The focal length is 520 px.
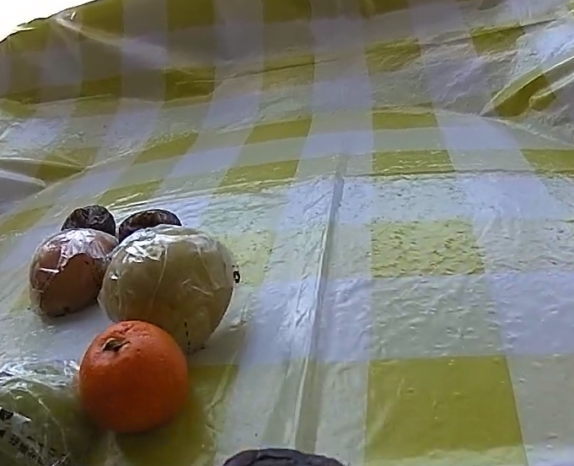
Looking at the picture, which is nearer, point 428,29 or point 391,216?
point 391,216

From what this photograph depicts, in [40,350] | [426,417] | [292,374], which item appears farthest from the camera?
[40,350]

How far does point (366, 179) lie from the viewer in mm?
352

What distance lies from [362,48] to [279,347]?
42.4 centimetres

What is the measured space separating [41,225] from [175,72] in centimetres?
25.6

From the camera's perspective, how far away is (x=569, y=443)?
15.0 centimetres

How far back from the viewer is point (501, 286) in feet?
0.755

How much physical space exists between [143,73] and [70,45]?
0.116 meters

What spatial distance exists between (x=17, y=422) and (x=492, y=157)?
1.117 ft

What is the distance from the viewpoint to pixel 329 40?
0.566 metres

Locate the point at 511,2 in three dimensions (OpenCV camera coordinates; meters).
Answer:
(0.242, -0.273, 0.508)

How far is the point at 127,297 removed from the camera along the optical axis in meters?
0.217

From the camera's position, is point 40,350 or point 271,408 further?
point 40,350

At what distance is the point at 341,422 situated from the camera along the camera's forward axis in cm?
17.8

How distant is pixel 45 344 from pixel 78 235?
6.7 cm

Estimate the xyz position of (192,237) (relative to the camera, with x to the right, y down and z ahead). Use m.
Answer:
(-0.042, 0.001, 0.233)

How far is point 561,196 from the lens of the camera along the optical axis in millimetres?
296

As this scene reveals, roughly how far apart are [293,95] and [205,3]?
0.177 meters

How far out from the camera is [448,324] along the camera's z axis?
21.4cm

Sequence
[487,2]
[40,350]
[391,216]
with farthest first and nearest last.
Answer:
[487,2] > [391,216] > [40,350]

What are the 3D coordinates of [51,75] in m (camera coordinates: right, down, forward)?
(-0.290, -0.215, 0.595)

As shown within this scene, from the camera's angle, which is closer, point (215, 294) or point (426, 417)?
point (426, 417)

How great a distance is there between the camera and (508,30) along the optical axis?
1.583 feet
